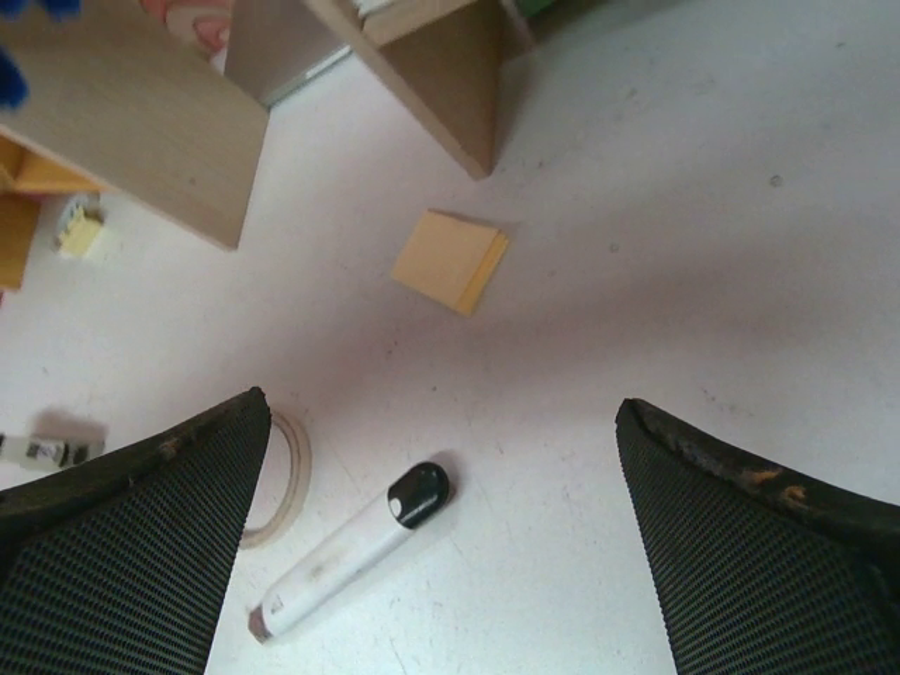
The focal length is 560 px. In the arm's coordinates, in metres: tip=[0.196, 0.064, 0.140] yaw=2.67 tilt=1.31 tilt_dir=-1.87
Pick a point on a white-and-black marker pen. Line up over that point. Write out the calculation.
White-and-black marker pen: pixel (386, 523)
Spot straight below the gripper: (607, 476)
Offset right in the picture ~ -0.113 m
Offset up in the picture ~ -0.018 m
Picture right, in the arm's axes = (cos(yaw), sin(yaw)) = (cos(2.67), sin(2.67)) = (-0.891, 0.454)
Picture up, in the arm's axes = (-sin(yaw), cos(yaw)) = (-0.454, -0.891)
Move = offset right * picture right + offset up * picture up = -0.113 * (-0.891, 0.454) + (-0.018) * (-0.454, -0.891) = (0.109, -0.035) m
New position = tip + move = (0.196, 0.064) + (0.109, -0.035) = (0.305, 0.029) m
Distance to move = sqrt(0.109**2 + (-0.035)**2) = 0.114 m
Already lined up (within 0.02 m)? 0.114 >= 0.02, so no
